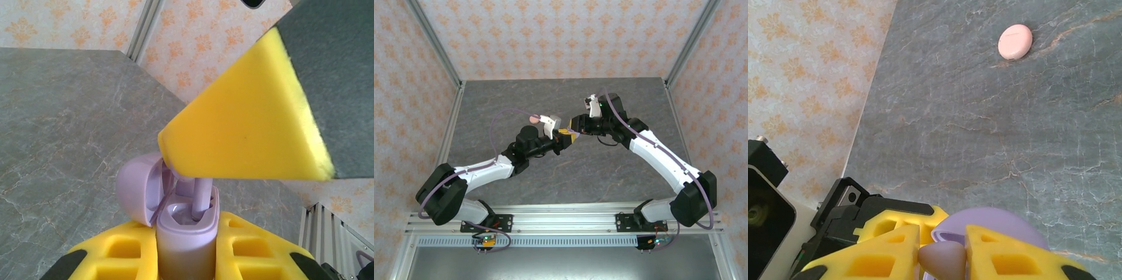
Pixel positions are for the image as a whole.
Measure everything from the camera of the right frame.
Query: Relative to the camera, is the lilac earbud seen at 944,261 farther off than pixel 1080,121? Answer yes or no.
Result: no
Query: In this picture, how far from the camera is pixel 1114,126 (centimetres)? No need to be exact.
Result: 27
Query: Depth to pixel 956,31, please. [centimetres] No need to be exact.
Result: 48
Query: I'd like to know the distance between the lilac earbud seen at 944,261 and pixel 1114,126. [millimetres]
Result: 265
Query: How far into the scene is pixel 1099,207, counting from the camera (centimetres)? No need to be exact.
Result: 26
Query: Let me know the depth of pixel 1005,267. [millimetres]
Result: 71
